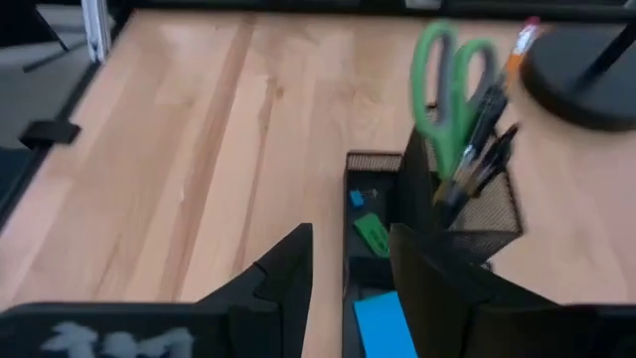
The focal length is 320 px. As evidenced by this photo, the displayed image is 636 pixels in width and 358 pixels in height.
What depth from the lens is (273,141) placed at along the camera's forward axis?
341mm

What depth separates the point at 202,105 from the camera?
1.205 feet

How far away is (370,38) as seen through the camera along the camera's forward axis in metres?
0.422

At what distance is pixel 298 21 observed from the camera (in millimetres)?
442

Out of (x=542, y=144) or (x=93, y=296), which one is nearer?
(x=93, y=296)

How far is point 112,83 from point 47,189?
14.8cm

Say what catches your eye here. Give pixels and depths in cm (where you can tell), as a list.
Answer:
- green-handled scissors (449, 84): 21.0 cm
- orange pencil (519, 45)
- green eraser (373, 236): 28.2 cm

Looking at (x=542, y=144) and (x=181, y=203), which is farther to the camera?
(x=542, y=144)

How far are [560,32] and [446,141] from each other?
0.994ft

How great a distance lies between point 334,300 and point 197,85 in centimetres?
29.3

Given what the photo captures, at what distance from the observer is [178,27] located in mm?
440

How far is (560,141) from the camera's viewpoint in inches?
13.20

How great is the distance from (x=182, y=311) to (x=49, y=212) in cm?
36.4

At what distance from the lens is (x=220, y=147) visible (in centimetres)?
33.8

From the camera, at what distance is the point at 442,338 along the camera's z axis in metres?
0.070

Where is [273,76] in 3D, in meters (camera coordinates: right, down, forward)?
(-0.056, -0.126, 0.390)

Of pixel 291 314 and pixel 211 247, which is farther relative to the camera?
pixel 211 247

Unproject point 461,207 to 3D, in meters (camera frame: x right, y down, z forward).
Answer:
(0.095, 0.018, 0.214)
